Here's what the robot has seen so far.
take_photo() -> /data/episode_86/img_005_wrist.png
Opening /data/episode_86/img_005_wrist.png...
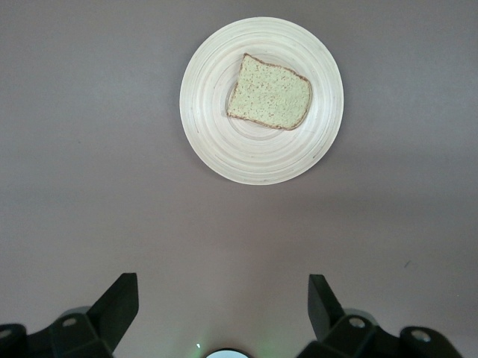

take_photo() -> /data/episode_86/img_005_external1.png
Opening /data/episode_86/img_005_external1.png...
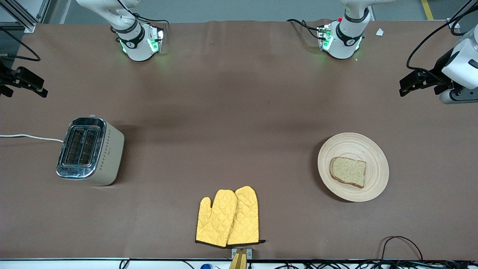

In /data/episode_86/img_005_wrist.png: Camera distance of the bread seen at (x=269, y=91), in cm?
53.5

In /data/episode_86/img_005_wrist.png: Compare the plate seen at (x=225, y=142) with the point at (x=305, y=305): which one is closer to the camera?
plate seen at (x=225, y=142)

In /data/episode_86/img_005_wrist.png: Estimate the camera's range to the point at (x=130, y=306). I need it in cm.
14.4

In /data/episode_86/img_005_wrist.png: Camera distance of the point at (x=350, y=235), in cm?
62.1

